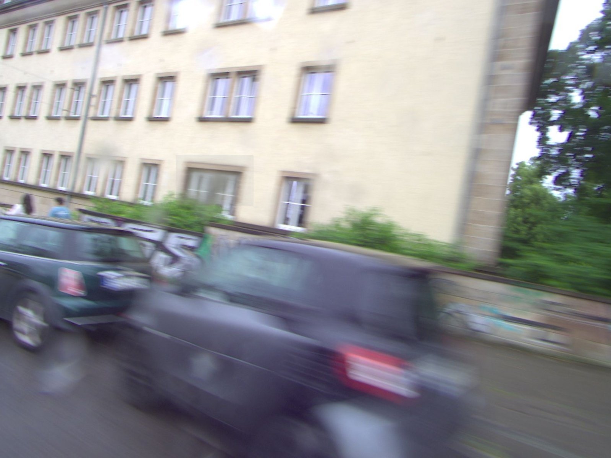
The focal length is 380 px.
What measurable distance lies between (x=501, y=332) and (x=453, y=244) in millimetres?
2654

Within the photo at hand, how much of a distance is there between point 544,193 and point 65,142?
5207cm

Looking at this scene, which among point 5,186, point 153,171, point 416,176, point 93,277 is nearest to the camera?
point 93,277

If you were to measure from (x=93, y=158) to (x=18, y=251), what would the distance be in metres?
16.3

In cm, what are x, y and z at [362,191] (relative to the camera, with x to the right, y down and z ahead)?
(179, -113, 1212)

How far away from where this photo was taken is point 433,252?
8985 mm

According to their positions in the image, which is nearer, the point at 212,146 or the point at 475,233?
the point at 475,233

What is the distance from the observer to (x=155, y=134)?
16644 mm

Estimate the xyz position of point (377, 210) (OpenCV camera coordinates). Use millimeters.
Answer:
(2205, -549, 11877)

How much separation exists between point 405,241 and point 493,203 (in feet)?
9.73

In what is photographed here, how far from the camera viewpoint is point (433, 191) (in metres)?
11.2

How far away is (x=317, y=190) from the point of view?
12.8 metres

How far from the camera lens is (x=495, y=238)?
34.0 ft

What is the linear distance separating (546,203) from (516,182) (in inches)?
204

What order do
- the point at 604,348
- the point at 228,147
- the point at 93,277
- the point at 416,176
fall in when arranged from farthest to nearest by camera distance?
the point at 228,147 → the point at 416,176 → the point at 604,348 → the point at 93,277

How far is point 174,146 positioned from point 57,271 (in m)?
13.1

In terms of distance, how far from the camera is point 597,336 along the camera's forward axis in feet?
23.0

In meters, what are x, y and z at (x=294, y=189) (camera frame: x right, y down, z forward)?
(-0.46, -1.57, 15.38)

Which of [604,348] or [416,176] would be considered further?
[416,176]

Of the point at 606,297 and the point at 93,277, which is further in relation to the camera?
the point at 606,297

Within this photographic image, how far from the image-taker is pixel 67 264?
3862 millimetres

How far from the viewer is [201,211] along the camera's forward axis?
36.5ft

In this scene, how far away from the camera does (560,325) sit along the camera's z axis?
717 cm
